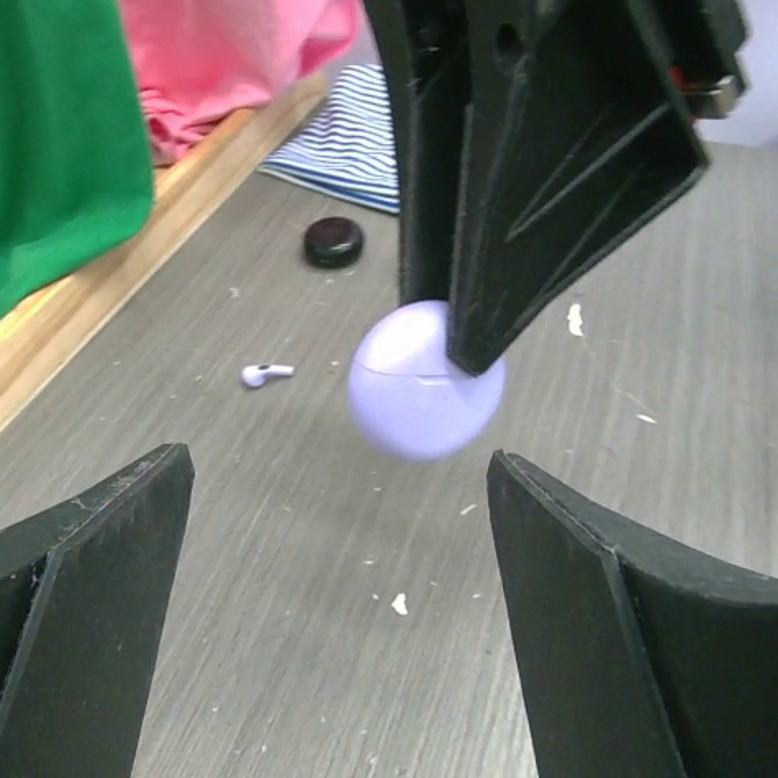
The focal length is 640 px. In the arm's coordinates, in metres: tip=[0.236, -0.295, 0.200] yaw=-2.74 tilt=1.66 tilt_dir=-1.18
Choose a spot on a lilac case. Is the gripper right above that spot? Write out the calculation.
Lilac case: at (425, 380)
Where the gripper would land: (384, 717)
Offset right in the picture ≈ 0.023 m
Offset up in the picture ≈ 0.031 m
Picture right, in the arm's axes = (cos(yaw), sin(yaw)) = (cos(-2.74), sin(-2.74)) = (-0.920, -0.391)
Picture up, in the arm's axes = (-sin(yaw), cos(yaw)) = (0.391, -0.920)
Move = offset right × picture right + offset up × picture up = 0.023 × (-0.920, -0.391) + 0.031 × (0.391, -0.920) = (-0.009, -0.038) m
New position = tip + move = (0.236, -0.295) + (-0.009, -0.038) = (0.227, -0.333) m
Distance to move = √((-0.009)² + (-0.038)²) = 0.039 m
Lined up (within 0.02 m)? 0.039 ≥ 0.02, so no
